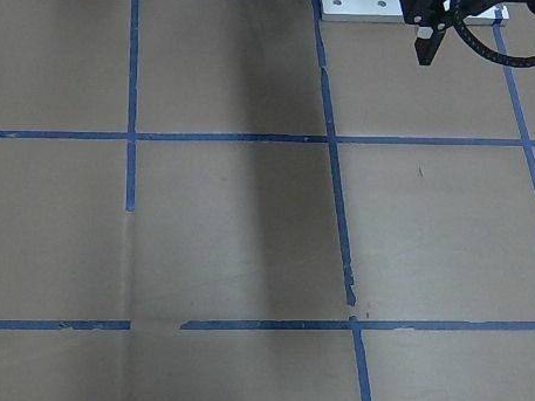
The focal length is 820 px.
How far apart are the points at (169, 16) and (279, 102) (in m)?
0.19
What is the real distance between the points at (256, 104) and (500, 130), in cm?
29.9
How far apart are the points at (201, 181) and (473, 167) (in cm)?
32.6
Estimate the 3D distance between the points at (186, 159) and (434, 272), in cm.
30.7
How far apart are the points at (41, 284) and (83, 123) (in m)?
0.21
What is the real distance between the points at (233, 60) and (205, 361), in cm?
40.0
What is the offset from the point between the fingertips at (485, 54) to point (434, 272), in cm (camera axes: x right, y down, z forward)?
5.7, 18.3, 31.6
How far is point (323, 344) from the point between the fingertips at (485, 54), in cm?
37.9
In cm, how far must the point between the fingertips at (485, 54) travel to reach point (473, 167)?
41.4
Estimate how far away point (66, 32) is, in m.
1.04
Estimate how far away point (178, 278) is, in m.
0.88
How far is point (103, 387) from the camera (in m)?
0.82
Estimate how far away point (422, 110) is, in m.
1.01
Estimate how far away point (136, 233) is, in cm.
90.5
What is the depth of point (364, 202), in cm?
94.1
